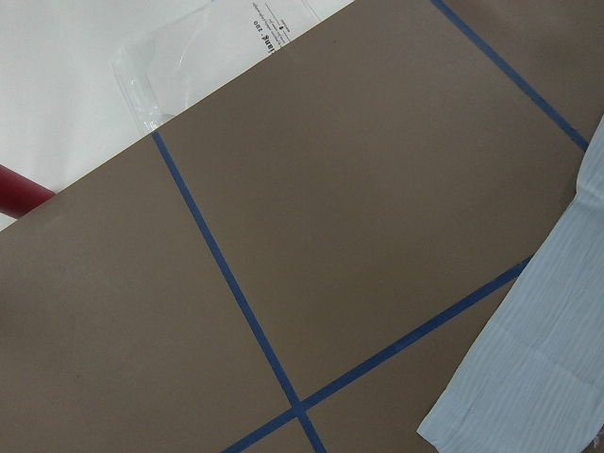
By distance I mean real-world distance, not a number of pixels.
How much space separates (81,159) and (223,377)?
0.474 metres

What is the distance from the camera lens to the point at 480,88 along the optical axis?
510 millimetres

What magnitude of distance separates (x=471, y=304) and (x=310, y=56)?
36.8cm

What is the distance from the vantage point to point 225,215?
0.531 meters

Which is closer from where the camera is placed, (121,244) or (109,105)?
(121,244)

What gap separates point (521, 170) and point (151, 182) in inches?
17.37

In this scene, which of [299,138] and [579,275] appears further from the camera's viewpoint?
[299,138]

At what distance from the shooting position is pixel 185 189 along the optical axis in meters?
0.554

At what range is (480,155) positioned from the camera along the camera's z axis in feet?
1.592

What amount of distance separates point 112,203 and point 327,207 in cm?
28.4

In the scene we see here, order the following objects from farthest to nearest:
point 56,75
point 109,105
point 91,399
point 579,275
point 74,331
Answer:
point 56,75 > point 109,105 > point 74,331 > point 91,399 > point 579,275

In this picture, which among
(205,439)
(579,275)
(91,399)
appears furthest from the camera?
(91,399)

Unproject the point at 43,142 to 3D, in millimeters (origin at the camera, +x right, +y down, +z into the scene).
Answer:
(-450, -150, 763)

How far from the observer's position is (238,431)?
449 mm

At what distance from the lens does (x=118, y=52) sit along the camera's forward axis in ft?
2.592

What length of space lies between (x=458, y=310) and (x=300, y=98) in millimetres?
317

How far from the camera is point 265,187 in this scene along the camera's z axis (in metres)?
0.531

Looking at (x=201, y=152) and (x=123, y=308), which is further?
(x=201, y=152)

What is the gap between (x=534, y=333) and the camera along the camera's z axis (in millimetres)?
417

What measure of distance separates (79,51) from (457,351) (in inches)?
32.21

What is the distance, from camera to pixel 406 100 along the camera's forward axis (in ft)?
1.726

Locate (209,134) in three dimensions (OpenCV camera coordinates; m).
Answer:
(-0.122, -0.124, 0.573)

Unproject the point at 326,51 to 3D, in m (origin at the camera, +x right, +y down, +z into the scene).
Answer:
(0.031, -0.232, 0.574)
